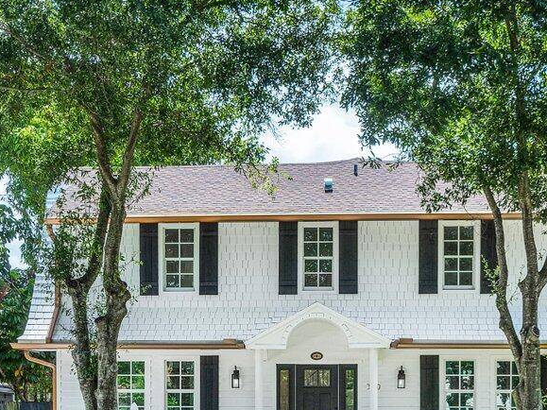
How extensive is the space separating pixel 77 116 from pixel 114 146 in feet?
3.77

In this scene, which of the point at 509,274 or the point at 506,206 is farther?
the point at 509,274

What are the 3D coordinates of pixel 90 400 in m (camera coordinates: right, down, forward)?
(-3.34, 3.57, 18.06)

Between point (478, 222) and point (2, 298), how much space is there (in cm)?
2107

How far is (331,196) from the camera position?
2328 centimetres

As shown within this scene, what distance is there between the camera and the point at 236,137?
1791 cm

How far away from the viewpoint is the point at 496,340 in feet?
68.5

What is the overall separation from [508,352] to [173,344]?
7.41m

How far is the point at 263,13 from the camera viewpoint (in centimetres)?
1719

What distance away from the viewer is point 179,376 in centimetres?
2228

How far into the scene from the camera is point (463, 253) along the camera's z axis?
22.0m

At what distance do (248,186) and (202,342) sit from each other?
14.1 ft

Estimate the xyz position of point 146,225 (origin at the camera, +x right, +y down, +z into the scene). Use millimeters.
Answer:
(-2916, 482, 23053)

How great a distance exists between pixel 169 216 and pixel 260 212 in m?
2.08

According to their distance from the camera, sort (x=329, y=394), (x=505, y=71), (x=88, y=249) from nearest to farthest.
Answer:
(x=505, y=71)
(x=88, y=249)
(x=329, y=394)

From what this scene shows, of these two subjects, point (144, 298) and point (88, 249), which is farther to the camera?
point (144, 298)

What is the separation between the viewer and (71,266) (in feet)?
57.2

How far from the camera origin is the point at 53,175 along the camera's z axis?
63.2 ft

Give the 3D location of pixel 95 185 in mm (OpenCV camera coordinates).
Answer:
(-3983, -421, 22568)

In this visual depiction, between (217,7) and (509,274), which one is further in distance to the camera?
(509,274)

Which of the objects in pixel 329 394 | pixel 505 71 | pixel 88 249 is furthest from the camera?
pixel 329 394

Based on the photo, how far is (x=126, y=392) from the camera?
22.4 metres

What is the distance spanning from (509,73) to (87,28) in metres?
6.28
